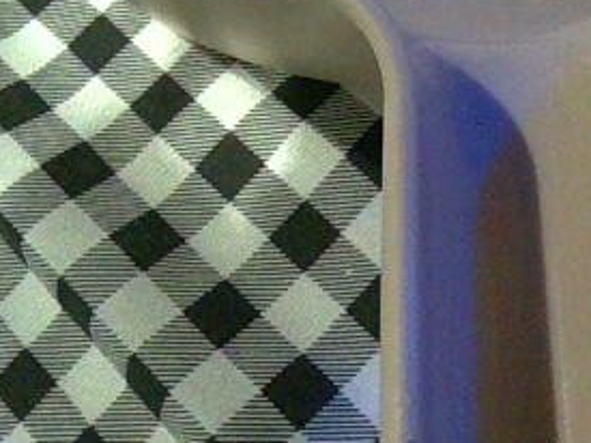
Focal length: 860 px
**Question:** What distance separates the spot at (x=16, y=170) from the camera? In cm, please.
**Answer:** The spot at (x=16, y=170) sits about 16.9 cm away.

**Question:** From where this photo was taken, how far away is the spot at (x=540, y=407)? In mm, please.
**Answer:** That's 85 mm.

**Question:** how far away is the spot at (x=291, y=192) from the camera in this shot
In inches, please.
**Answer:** 6.3 in from the camera.

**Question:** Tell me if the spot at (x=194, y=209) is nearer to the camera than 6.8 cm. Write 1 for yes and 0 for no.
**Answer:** 0

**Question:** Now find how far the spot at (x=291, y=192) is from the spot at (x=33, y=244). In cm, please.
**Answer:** Roughly 4.7 cm.

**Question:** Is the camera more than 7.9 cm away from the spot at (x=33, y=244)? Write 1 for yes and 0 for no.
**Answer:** 1

